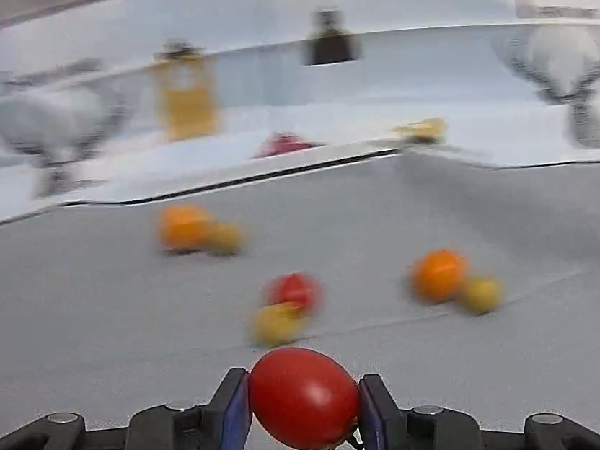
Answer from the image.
Would the orange at (437,277) be narrow enough to fit between fingers spread 1.9 cm apart? Reply YES or NO. -> NO
Is the width of the red tomato at (304,397) over 4 cm? Reply YES or NO. -> NO
which way does the red tomato at (304,397) need to move to get to the orange at (437,277)? left or right? -> right
Depth from the camera, the orange at (437,277) as reference: is the red tomato at (304,397) farther or closer? -> closer
